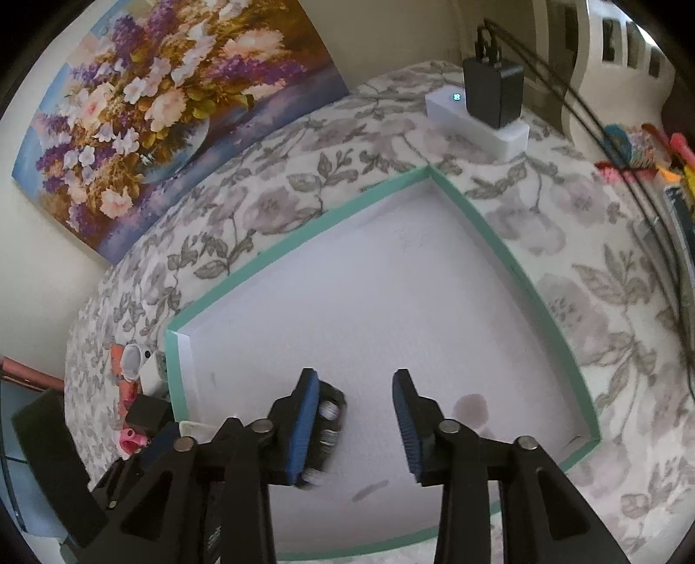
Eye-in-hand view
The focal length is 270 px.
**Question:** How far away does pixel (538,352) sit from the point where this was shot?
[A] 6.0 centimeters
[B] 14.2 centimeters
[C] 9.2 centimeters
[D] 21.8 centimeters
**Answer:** B

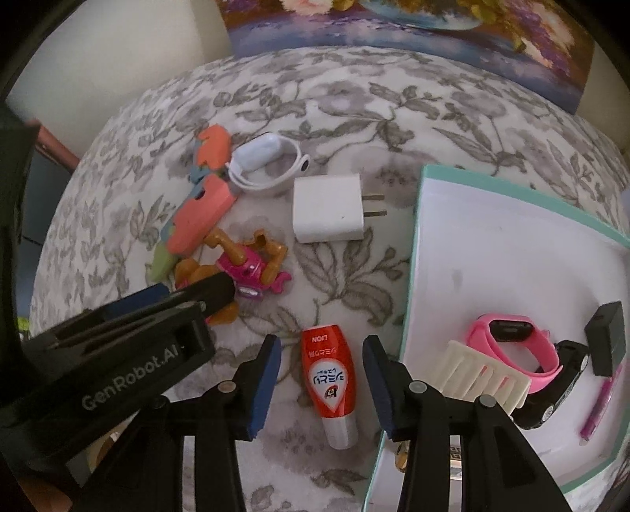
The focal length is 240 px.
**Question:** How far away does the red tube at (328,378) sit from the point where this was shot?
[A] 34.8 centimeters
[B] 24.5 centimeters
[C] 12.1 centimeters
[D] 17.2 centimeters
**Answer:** C

